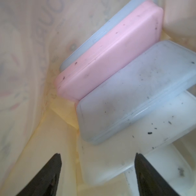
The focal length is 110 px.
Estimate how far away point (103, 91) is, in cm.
20.4
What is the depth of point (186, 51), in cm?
15.7
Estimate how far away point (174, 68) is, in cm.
15.5
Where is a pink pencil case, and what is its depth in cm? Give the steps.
Pixel: (111, 55)
Edges: (100, 39), (123, 66)
Span in pixels = √((123 − 100)² + (66 − 39)²) = 35 px
True span ≈ 6.2 cm
Depth = focal length × true span / span in pixels = 110 × 6.2 / 35 = 19.5 cm
